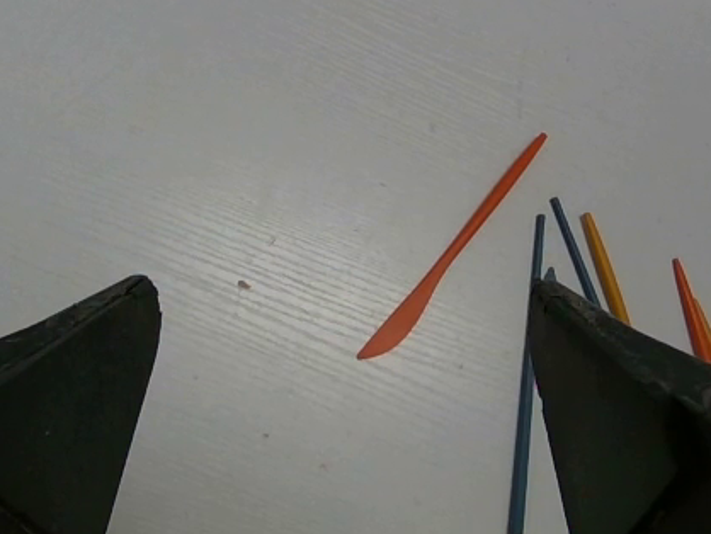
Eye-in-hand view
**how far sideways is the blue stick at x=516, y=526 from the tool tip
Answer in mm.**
Right 88mm.

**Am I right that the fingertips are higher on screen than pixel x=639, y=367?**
Yes.

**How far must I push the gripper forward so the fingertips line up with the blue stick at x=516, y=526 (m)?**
About 0.018m.

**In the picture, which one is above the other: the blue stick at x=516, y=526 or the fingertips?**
The fingertips.

